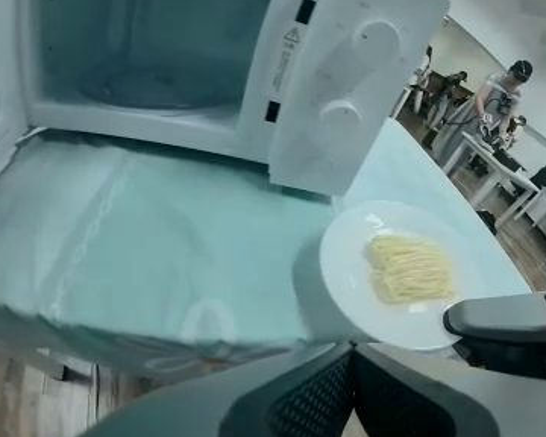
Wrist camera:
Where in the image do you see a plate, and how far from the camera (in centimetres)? (392, 273), 16.5cm
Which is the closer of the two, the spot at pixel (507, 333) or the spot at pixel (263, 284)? spot at pixel (507, 333)
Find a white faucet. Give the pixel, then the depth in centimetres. not in this picture
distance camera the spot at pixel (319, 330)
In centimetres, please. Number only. 17.1
